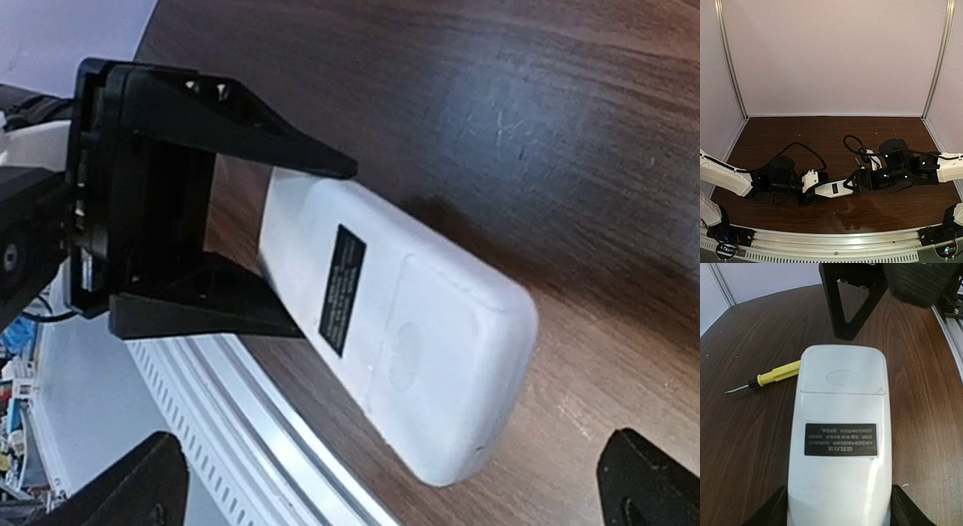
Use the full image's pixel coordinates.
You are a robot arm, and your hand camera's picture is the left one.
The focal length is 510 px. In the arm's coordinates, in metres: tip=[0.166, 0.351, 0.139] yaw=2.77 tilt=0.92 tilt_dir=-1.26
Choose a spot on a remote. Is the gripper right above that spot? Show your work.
Remote: pixel (393, 317)
Spot straight below the gripper: (440, 453)
Error right in the picture ≈ -0.014 m
Error up in the picture ≈ 0.032 m
Picture right, in the arm's axes = (cos(yaw), sin(yaw)) = (cos(2.77), sin(2.77)) = (-0.932, 0.363)
Picture up, in the arm's axes = (-sin(yaw), cos(yaw)) = (-0.363, -0.932)
Move = error right · picture right + error up · picture up = -0.014 · (-0.932, 0.363) + 0.032 · (-0.363, -0.932) = (0.001, -0.035) m
Target = tip + move = (0.166, 0.351) + (0.001, -0.035) = (0.167, 0.316) m
Length of the move = √(0.001² + (-0.035)²) = 0.035 m
Lined up (within 0.02 m)? 0.035 ≥ 0.02, so no
